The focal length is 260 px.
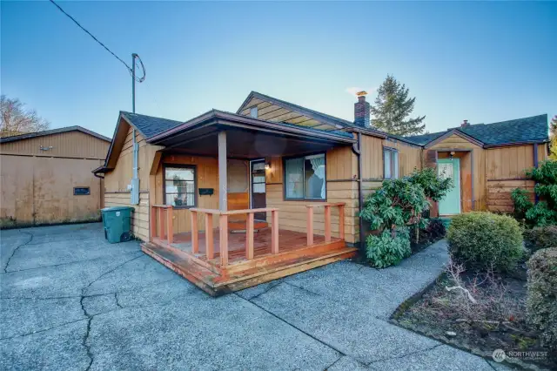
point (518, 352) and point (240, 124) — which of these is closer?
point (518, 352)

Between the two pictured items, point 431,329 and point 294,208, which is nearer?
point 431,329

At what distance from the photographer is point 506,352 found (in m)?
2.31

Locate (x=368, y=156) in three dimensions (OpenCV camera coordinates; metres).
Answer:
(2.04, -0.66, 5.93)

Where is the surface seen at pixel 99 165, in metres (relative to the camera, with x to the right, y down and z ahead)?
(-8.60, -0.98, 12.59)

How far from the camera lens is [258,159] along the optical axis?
805cm

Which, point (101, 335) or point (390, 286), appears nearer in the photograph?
point (101, 335)

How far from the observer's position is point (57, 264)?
542 centimetres

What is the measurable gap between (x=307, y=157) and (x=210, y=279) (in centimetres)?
388

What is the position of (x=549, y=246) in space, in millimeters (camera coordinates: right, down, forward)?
(5767, 1287, 5570)

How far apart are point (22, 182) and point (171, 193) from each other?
852 cm

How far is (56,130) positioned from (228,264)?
12084 millimetres

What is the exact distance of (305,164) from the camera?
6.66 meters

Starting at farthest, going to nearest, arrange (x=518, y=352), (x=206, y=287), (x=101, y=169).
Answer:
(x=101, y=169)
(x=206, y=287)
(x=518, y=352)

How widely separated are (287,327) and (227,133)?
315 centimetres

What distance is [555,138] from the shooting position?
59.5 ft

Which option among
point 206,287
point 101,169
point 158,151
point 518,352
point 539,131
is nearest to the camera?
point 518,352

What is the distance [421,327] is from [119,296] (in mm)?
3923

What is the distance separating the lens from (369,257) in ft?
16.9

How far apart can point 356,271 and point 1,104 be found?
66.3ft

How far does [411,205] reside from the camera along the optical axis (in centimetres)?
531

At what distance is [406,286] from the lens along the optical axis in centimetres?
401

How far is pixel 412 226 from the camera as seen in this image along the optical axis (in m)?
6.77
